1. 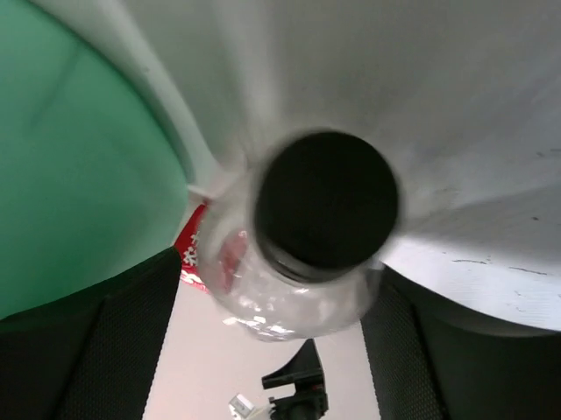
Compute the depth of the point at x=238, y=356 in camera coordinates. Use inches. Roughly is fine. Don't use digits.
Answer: Forty inches.
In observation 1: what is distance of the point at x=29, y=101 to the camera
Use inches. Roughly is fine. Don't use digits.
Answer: Three inches.
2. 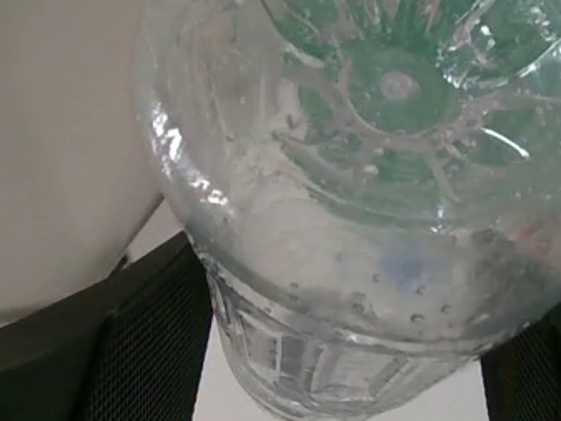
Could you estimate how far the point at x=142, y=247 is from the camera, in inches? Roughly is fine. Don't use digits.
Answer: Forty-three inches.
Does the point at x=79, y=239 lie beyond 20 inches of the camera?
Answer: Yes.
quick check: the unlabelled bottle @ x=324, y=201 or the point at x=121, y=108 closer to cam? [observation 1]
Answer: The unlabelled bottle @ x=324, y=201.
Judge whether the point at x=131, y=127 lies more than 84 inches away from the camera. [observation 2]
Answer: No.
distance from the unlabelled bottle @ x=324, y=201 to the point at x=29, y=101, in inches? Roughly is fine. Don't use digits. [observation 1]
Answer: Three inches.
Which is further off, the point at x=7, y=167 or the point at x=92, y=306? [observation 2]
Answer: The point at x=7, y=167.
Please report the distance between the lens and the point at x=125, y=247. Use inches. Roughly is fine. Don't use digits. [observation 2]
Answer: Forty-four inches.
